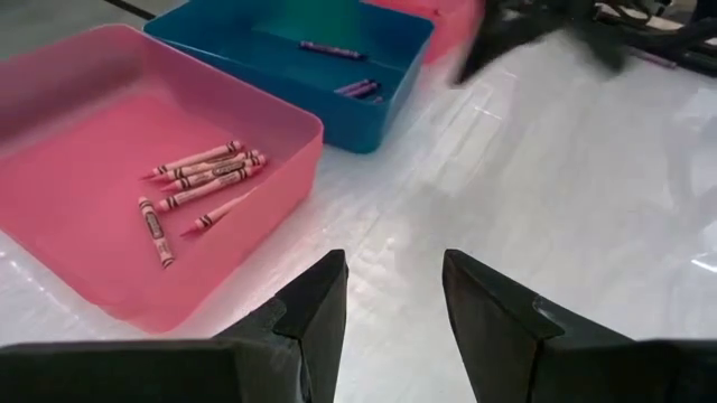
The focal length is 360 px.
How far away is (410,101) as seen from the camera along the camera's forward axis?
1.427 feet

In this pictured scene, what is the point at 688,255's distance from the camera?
328mm

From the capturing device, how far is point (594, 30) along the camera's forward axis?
25.1 cm

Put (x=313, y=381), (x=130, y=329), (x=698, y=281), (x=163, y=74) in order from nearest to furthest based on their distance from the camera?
(x=313, y=381) < (x=130, y=329) < (x=698, y=281) < (x=163, y=74)

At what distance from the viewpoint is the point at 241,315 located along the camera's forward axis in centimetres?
24.7

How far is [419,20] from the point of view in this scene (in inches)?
16.86

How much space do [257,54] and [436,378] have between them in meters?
0.42

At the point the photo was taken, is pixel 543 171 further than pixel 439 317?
Yes

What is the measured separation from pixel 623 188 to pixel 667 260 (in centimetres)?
8.8

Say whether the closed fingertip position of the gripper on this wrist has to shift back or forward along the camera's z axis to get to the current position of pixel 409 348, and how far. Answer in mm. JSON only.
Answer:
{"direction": "forward", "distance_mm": 137}

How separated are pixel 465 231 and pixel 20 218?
0.35 metres

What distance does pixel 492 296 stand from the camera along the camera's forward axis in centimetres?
7.4

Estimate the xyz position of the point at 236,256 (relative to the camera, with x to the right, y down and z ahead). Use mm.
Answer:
(-87, 36, 253)

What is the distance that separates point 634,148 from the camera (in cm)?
42.7

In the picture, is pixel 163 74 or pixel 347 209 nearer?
pixel 347 209

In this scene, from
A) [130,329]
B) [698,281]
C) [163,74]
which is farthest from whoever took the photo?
[163,74]

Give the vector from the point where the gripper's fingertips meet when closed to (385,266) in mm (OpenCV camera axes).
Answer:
(9, 29, 175)

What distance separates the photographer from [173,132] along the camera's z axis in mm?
351

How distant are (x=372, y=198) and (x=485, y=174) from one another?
0.12m

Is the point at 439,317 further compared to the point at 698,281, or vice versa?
the point at 698,281

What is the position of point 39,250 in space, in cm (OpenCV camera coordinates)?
(-23.2, 3.2, 25.9)

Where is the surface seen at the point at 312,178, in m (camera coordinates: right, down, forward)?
(-0.041, -0.023, 0.307)

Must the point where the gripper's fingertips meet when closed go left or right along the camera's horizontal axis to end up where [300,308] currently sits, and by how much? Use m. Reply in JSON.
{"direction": "left", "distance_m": 0.022}

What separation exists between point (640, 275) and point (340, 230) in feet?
0.85

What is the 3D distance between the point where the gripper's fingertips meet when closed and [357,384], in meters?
0.15

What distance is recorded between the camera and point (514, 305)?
0.07 m

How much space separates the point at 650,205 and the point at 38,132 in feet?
1.95
